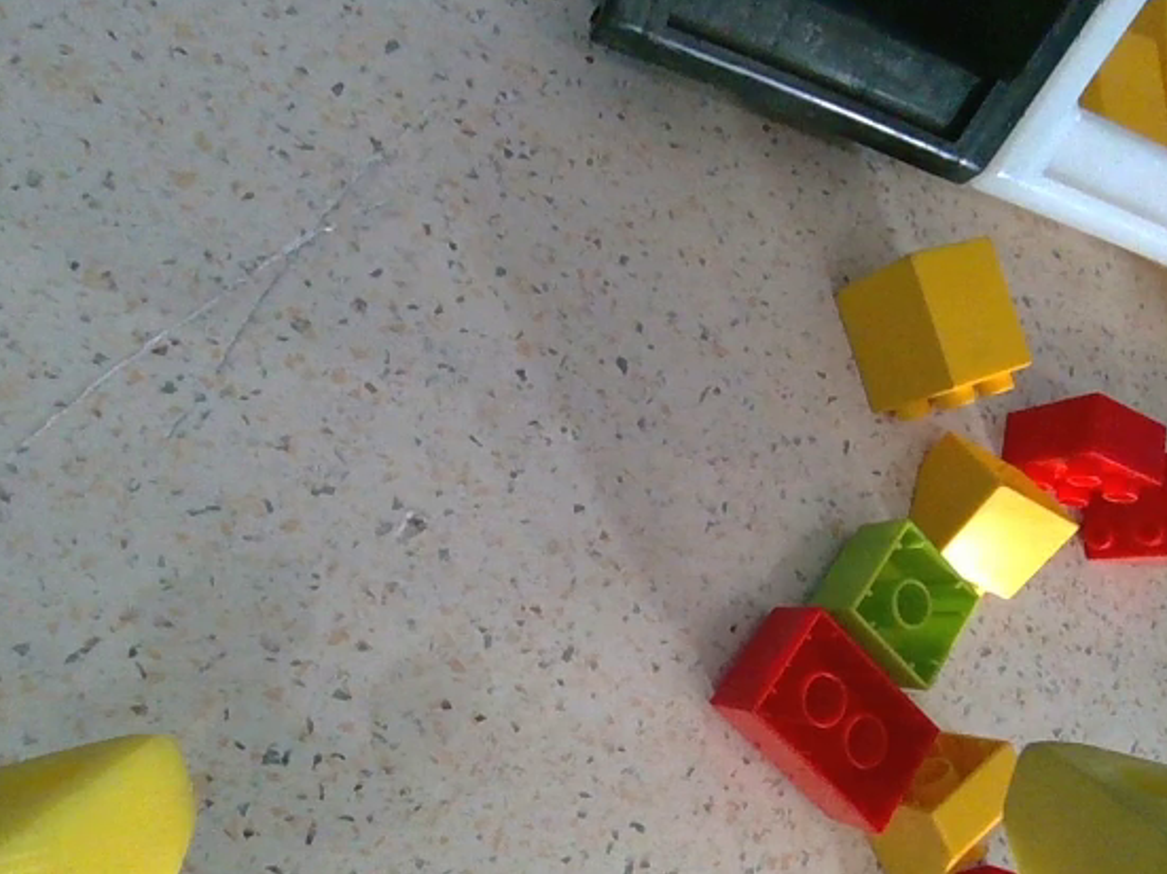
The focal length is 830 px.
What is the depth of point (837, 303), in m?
0.244
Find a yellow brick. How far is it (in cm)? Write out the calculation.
Position in the image: (996, 527)
Edge pixels: (924, 460), (1038, 567)
Apparent span = sqrt((1038 - 924)^2 + (567 - 460)^2) = 156 px
Actual span: about 4.3 cm
Distance = focal length * actual span / apparent span = 830 * 4.3 / 156 = 22.9 cm
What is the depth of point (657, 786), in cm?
20.1
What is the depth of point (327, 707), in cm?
17.5
